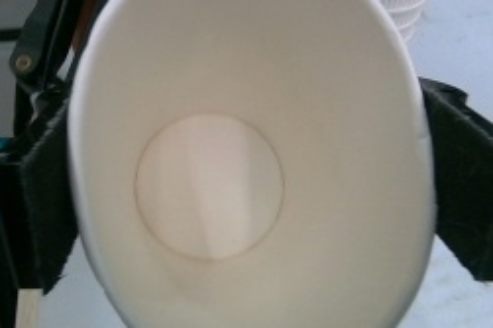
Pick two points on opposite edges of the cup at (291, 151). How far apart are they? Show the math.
Physical size ≈ 7.5 cm
Edges: (67, 151), (429, 151)
Size in pixels = 429 - 67 = 362 px
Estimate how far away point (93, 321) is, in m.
0.237
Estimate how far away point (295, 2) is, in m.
0.099
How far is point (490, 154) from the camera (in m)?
0.075
